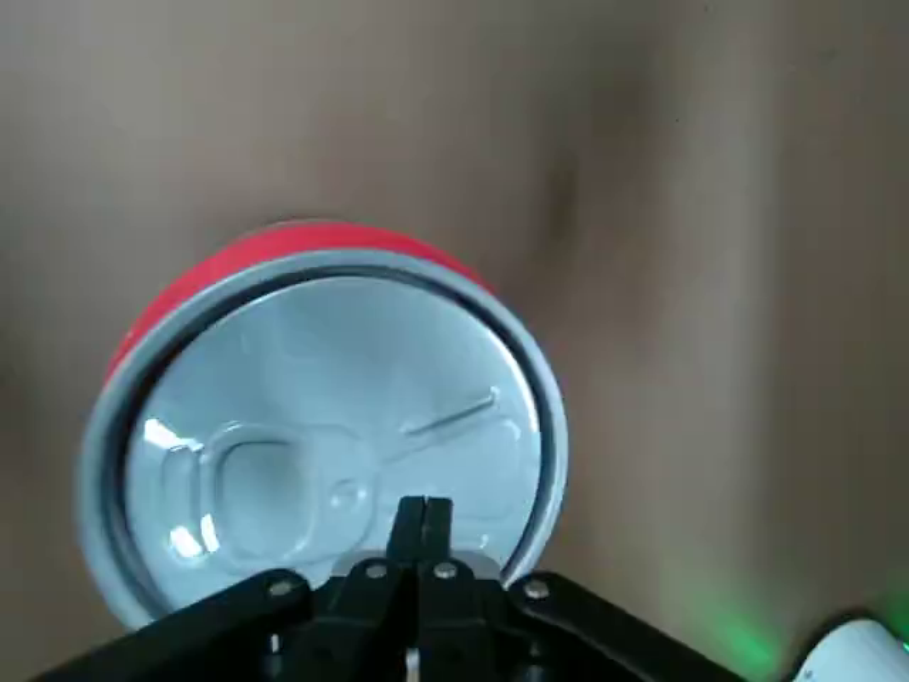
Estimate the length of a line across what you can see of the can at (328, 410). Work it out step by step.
Physical size ≈ 16.2 cm
Opposite edges: (85, 439), (556, 383)
Apparent size = √((556 - 85)² + (439 - 383)²) = 474 px
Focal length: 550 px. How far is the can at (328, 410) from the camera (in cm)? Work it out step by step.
Depth = focal length · physical size / apparent size = 550 · 16.2 / 474 = 18.8 cm
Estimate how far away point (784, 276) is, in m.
0.490
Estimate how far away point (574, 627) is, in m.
0.091
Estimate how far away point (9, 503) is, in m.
0.350
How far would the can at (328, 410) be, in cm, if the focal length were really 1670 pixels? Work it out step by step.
Depth = focal length · physical size / apparent size = 1670 · 16.2 / 474 = 57.1 cm
